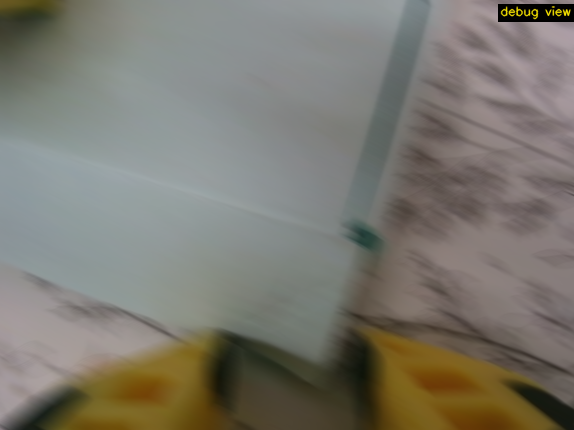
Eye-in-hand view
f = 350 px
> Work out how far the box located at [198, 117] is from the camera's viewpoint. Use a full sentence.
The box located at [198, 117] appears at a camera distance of 3.4 inches.
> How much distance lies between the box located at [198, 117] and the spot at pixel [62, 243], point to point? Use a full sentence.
As the crow flies, the box located at [198, 117] to the spot at pixel [62, 243] is 2.0 inches.
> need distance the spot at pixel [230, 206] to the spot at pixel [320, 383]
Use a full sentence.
As the crow flies, the spot at pixel [230, 206] to the spot at pixel [320, 383] is 2.1 inches.
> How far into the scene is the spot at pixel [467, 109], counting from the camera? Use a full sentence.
The spot at pixel [467, 109] has a depth from the camera of 4.8 inches.
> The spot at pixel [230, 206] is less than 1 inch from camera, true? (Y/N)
N
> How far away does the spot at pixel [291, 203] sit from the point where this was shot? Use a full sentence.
The camera is separated from the spot at pixel [291, 203] by 3.1 inches.
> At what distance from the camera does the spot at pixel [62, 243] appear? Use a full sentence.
The distance from the camera to the spot at pixel [62, 243] comes out to 3.7 inches.
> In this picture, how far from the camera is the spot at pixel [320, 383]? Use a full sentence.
Relative to the camera, the spot at pixel [320, 383] sits at a depth of 3.7 inches.
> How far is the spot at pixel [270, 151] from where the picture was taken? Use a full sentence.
The camera sees the spot at pixel [270, 151] at a depth of 3.3 inches.
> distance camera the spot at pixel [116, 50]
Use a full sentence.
Looking through the camera, the spot at pixel [116, 50] is about 3.6 inches away.
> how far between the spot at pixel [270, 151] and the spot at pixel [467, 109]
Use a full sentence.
The segment joining the spot at pixel [270, 151] and the spot at pixel [467, 109] has a length of 3.1 inches.
